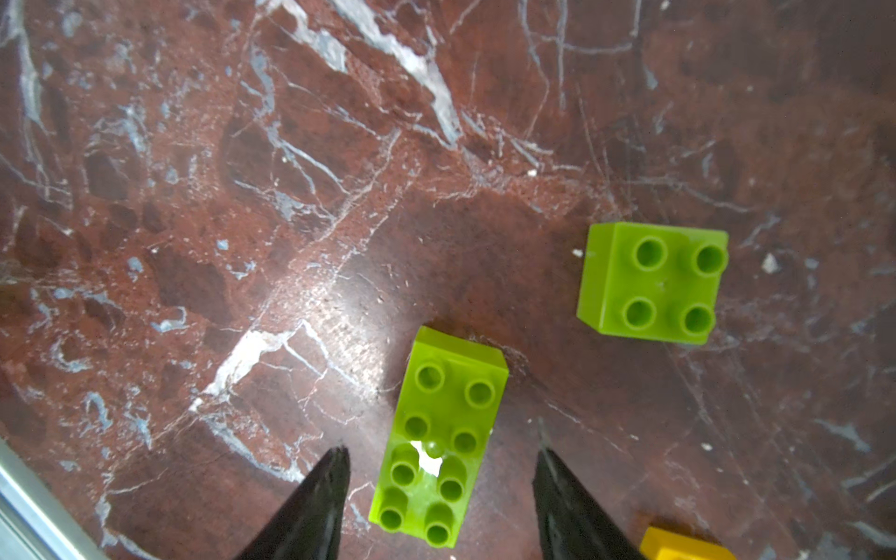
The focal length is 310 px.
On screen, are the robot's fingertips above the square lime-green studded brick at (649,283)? no
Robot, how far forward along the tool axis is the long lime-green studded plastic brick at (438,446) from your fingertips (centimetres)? 0.8 cm
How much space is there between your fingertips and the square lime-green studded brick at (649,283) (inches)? 3.1 in
